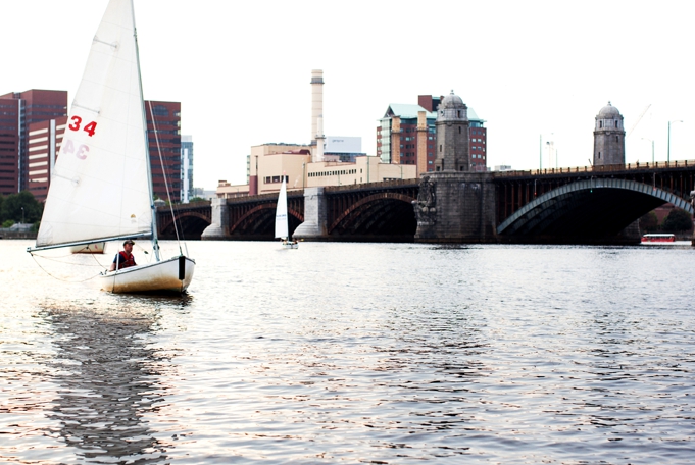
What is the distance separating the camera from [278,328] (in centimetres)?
3306

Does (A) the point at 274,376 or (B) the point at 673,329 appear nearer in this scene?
(A) the point at 274,376

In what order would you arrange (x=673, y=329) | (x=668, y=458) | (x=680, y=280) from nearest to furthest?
(x=668, y=458) < (x=673, y=329) < (x=680, y=280)

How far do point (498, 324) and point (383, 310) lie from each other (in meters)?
6.62

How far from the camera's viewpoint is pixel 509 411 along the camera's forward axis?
18811mm

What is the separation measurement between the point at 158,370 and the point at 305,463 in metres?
9.35

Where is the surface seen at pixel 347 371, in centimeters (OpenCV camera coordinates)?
(0, 306, 2361)

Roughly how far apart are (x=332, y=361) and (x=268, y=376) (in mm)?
3072

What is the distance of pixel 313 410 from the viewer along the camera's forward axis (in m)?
18.7

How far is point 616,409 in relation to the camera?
19119 millimetres

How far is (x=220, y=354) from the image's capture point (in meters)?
26.5

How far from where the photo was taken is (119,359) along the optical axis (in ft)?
83.5

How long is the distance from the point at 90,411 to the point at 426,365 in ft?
29.1

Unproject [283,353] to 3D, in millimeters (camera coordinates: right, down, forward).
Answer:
(-1603, 3015, 26754)

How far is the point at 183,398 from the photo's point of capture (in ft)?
65.3

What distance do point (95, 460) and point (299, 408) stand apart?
4784mm

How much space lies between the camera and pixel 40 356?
85.9 feet

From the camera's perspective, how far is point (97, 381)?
21.9 m

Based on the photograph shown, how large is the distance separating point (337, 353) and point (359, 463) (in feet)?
39.5

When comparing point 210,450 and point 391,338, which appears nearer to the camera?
point 210,450

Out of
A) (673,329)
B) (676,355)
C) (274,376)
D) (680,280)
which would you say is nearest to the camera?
(274,376)

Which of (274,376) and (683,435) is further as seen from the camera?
(274,376)

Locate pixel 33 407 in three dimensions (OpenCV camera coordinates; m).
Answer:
(-5.55, 3.09, 18.95)
